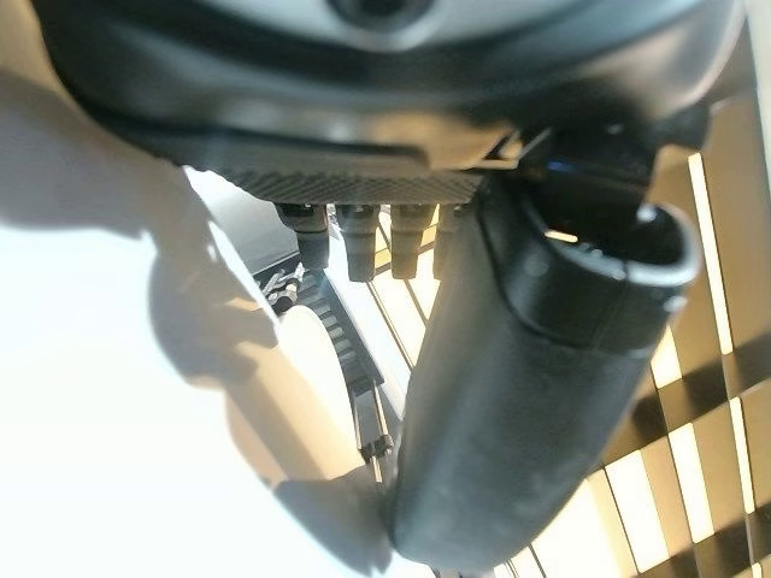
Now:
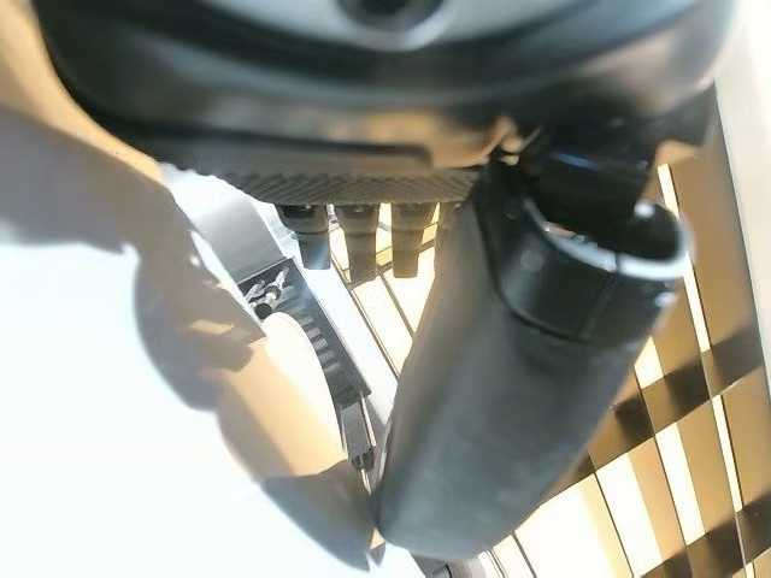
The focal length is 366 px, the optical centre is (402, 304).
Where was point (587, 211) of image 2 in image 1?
on the gripper
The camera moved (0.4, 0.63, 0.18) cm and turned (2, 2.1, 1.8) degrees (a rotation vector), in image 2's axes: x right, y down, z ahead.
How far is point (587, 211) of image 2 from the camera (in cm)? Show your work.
Match in image 1: it moves with the camera, so can't triangulate
Estimated depth ≈ 5.2 cm
